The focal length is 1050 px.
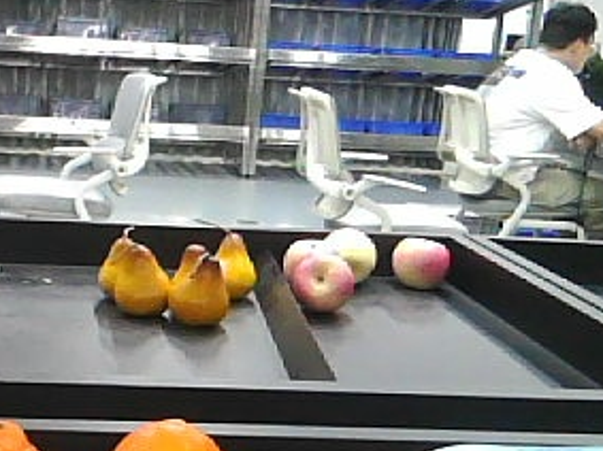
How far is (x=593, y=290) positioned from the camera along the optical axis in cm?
169.9

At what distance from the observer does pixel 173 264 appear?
1523mm

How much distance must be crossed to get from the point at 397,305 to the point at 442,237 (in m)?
0.212

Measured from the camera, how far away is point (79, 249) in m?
1.509

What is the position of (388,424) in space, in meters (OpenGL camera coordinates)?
(0.075, -0.174, -0.934)

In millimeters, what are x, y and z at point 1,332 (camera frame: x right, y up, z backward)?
(-344, -124, -1182)

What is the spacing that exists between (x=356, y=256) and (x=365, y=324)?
7.21 inches

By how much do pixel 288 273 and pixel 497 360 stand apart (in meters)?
0.301

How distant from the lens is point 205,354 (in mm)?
1186

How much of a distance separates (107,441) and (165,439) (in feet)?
0.234

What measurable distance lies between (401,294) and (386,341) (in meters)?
0.244

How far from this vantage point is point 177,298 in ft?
4.168

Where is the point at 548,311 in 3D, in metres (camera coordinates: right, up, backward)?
(0.296, -0.107, -1.354)

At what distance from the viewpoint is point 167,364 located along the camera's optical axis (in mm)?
1138

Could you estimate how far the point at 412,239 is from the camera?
1.609 meters

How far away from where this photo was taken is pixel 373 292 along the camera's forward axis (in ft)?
5.059

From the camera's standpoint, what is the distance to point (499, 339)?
4.491 ft
